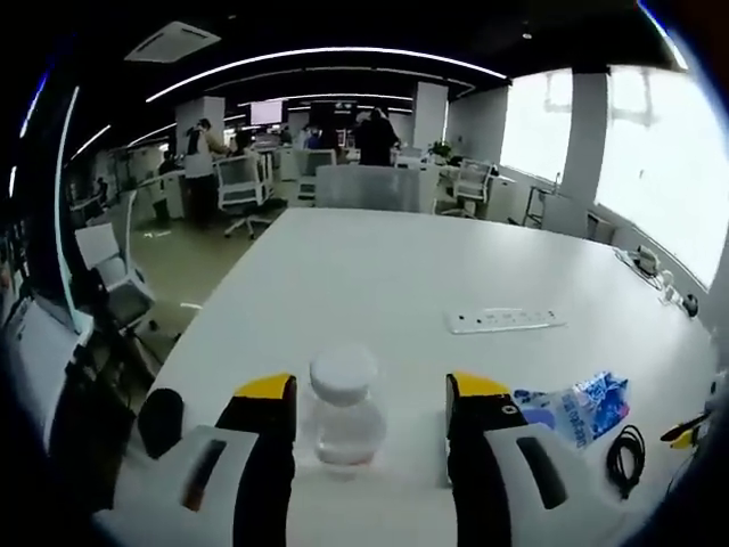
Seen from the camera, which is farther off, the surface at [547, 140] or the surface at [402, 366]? The surface at [547, 140] is the more distant one.
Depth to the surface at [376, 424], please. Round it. 12 centimetres, roughly.
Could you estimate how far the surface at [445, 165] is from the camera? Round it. Close to 294 centimetres.
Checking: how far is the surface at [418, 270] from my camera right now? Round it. Roughly 52 centimetres.
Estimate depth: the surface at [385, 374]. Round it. Maybe 29 centimetres.
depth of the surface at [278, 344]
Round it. Maybe 32 centimetres.
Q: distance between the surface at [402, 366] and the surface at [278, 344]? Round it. Approximately 18 centimetres.
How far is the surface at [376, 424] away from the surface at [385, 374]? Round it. Around 18 centimetres, point to point.
